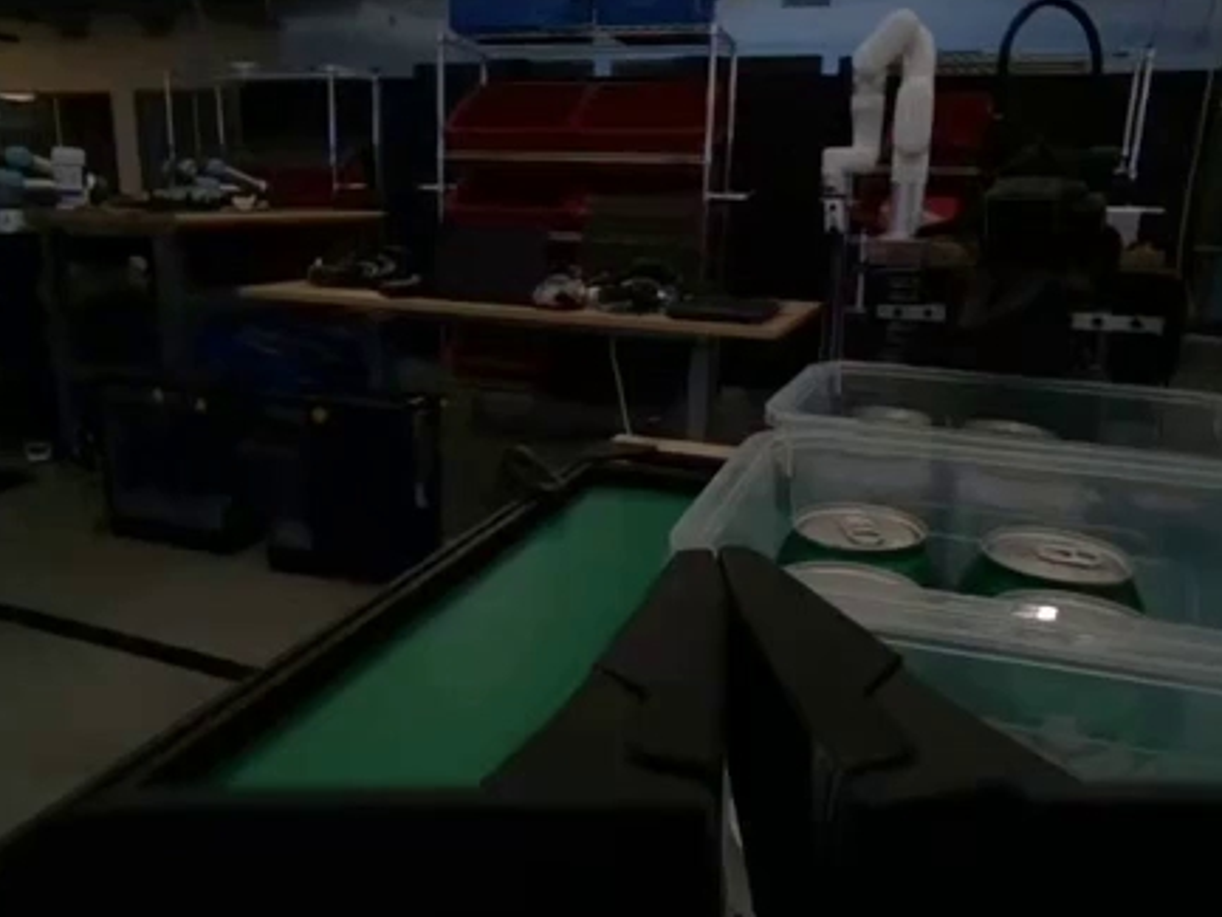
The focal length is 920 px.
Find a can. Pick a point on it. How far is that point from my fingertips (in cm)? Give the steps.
Where the fingertips would meet: at (707, 596), depth ≈ 11.0 cm
Can: at (856, 534), depth ≈ 37.1 cm
Ahead = object depth - fingertip depth = 37.1 - 11.0 = 26.1 cm
Right of the fingertips ≈ 8.5 cm
Down from the fingertips ≈ 2.1 cm
Straight-line distance = √(ahead² + right² + down²) = √(26.1² + 8.5² + 2.1²) = 27.5 cm
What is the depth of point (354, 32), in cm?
440.1
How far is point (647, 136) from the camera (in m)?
3.499
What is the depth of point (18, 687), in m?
2.022
